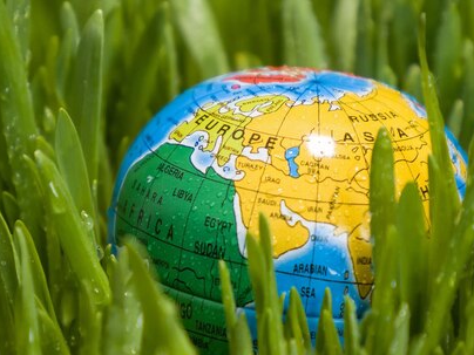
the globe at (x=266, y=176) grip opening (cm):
7
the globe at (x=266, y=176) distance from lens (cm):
34
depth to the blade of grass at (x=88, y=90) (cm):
37
